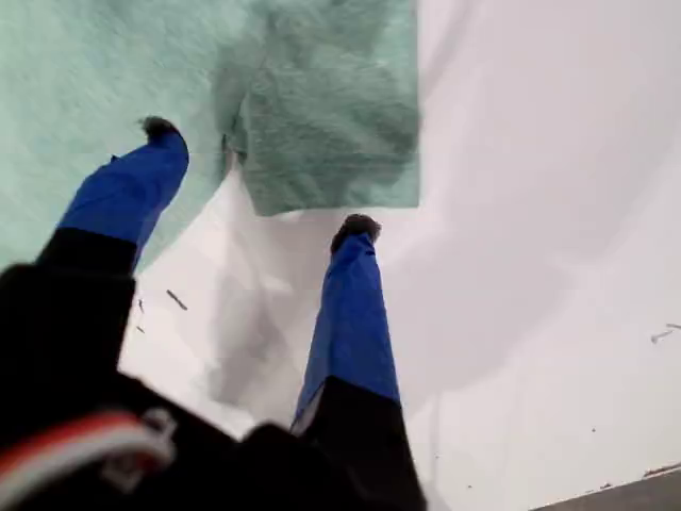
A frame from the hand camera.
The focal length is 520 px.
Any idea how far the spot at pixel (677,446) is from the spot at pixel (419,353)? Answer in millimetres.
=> 141 millimetres.
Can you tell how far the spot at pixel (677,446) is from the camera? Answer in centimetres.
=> 27.3 centimetres.
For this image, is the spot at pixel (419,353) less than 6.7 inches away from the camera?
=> No.
